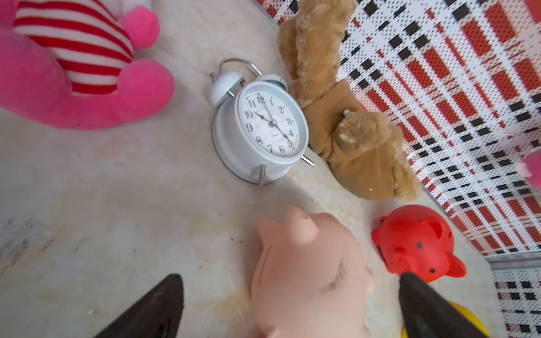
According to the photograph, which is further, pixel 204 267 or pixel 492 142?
pixel 492 142

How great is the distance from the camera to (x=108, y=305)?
0.593 ft

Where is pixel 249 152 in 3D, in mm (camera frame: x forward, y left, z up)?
(244, 21, 17)

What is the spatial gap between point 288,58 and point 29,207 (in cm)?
31.1

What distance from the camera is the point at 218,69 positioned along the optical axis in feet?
1.04

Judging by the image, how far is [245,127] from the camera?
24.0cm

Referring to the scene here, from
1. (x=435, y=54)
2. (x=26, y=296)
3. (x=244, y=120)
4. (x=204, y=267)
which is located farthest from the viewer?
(x=435, y=54)

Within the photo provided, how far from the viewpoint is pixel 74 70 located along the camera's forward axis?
6.57 inches

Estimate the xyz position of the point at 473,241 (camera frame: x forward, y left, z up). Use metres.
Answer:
(0.699, -0.671, -0.226)

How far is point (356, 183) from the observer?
33.3 centimetres

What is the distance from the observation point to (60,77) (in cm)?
15.5

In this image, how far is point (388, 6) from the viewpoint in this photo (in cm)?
39.1

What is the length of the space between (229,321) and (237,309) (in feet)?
0.04

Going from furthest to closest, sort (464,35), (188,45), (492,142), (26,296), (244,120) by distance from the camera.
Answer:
(492,142) → (464,35) → (188,45) → (244,120) → (26,296)

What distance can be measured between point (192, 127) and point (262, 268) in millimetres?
163

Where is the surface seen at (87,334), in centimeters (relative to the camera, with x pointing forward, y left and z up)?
(17.1, 12.4, -10.5)

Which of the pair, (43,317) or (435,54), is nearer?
(43,317)

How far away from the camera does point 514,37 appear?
0.35 m

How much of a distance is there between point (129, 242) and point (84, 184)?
5.7cm

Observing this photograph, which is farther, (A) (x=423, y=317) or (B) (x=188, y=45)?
(B) (x=188, y=45)

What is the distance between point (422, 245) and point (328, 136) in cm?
19.6

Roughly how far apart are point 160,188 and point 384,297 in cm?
35.2

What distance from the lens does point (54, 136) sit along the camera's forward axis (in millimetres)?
197
